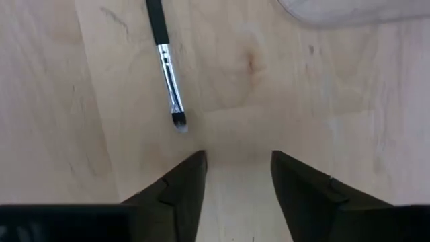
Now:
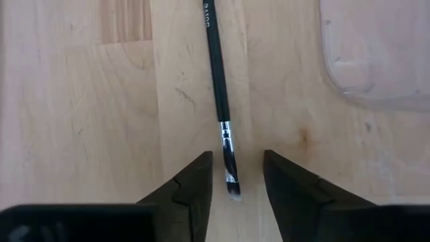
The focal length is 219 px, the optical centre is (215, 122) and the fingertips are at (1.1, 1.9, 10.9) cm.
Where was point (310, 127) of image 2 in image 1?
[256, 51]
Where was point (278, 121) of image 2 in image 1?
[223, 46]
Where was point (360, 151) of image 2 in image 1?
[304, 75]
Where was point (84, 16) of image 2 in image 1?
out of view
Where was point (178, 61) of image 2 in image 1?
out of view
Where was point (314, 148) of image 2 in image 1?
[261, 73]
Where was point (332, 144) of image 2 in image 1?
[278, 69]
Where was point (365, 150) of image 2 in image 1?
[309, 73]
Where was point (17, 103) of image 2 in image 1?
out of view
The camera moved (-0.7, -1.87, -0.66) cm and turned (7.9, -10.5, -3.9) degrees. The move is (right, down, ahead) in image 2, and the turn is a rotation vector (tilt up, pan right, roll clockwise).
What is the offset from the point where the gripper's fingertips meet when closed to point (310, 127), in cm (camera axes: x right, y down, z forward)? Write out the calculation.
Match in image 1: (256, 51)
Lens distortion: small
Without the rotation = (256, 51) rotated by (-7.9, 10.5, 3.9) degrees = (301, 85)
Parallax in y = 85 − 127 = -42 px
Pixels from centre = 85 − 122 = -37 px
Depth = (focal length × move down − pixels from centre × move ahead) / parallax = (219 × (-1.87) − (-37) × (-0.66)) / (-42) = (-409.53 − 24.42) / (-42) = -433.95 / (-42) = 10.3 cm
Right of the camera = (x − centre x) × depth / focal length = (310 − 215) × 10.3 / 219 = 4.5 cm
Down from the camera = (y − centre y) × depth / focal length = (127 − 122) × 10.3 / 219 = 0.2 cm
Offset = (right, down, depth) − fingertips = (4.5, 0.2, 10.3) − (1.1, 1.9, 10.9) = (3.4, -1.7, -0.6) cm
Between the fingers? maybe
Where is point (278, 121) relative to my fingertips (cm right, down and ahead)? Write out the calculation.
Match in image 1: (223, 46)
Lens distortion: small
Without the rotation = (223, 46) rotated by (-7.9, 10.5, 3.9) degrees = (267, 79)
Parallax in y = 79 − 121 = -42 px
Pixels from centre = 79 − 122 = -43 px
Depth = (focal length × move down − pixels from centre × move ahead) / parallax = (219 × (-1.87) − (-43) × (-0.66)) / (-42) = (-409.53 − 28.38) / (-42) = -437.91 / (-42) = 10.4 cm
Right of the camera = (x − centre x) × depth / focal length = (278 − 215) × 10.4 / 219 = 3.0 cm
Down from the camera = (y − centre y) × depth / focal length = (121 − 122) × 10.4 / 219 = 0.0 cm
Offset = (right, down, depth) − fingertips = (3.0, 0.0, 10.4) − (1.1, 1.9, 10.9) = (1.9, -1.9, -0.5) cm
Between the fingers? no
